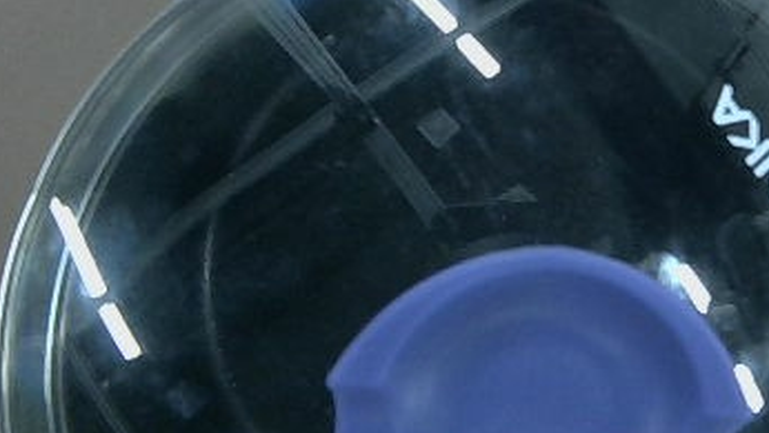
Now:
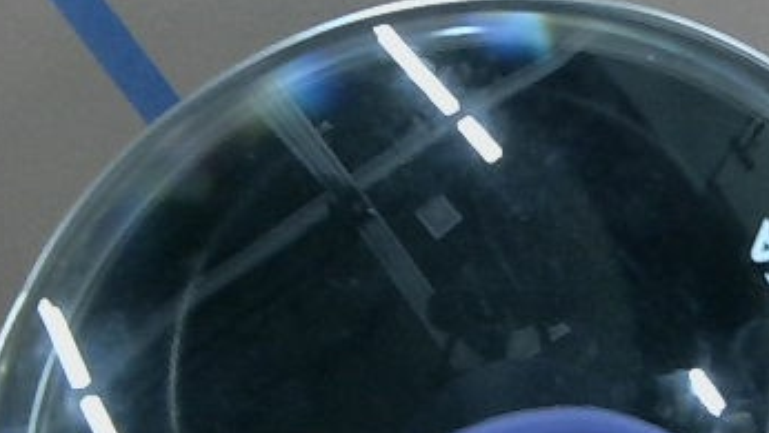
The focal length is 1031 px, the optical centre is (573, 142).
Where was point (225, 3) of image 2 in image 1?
out of view
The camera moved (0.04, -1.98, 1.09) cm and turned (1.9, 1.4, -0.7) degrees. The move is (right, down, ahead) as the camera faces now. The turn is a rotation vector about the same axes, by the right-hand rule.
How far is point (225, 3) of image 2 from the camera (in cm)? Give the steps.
Match in image 1: out of view, so can't triangulate
Depth ≈ 25.1 cm
